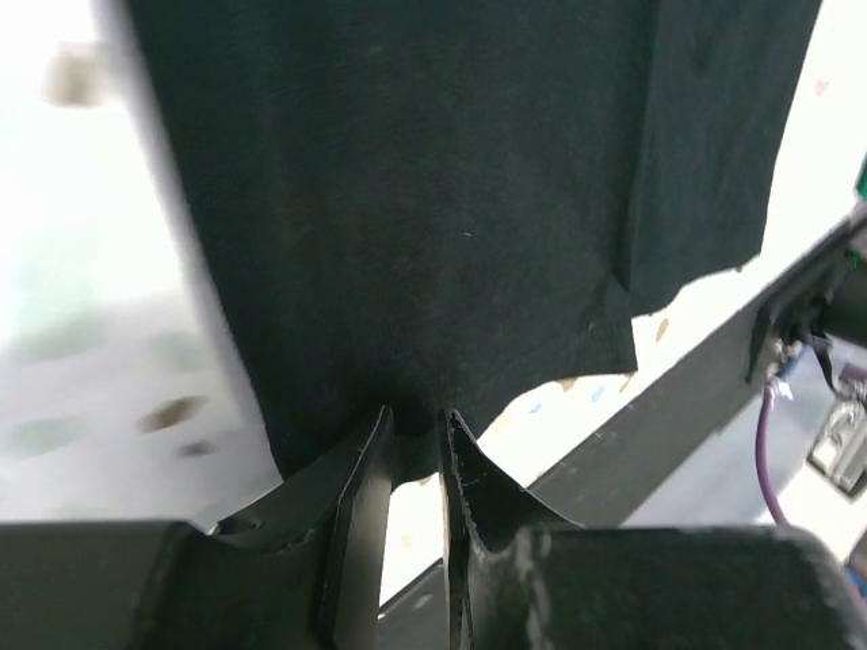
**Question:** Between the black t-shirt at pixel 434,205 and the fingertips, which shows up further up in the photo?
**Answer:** the black t-shirt at pixel 434,205

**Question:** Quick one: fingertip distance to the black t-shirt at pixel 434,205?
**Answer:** 2.3 in

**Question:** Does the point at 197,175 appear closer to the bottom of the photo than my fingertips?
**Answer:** no

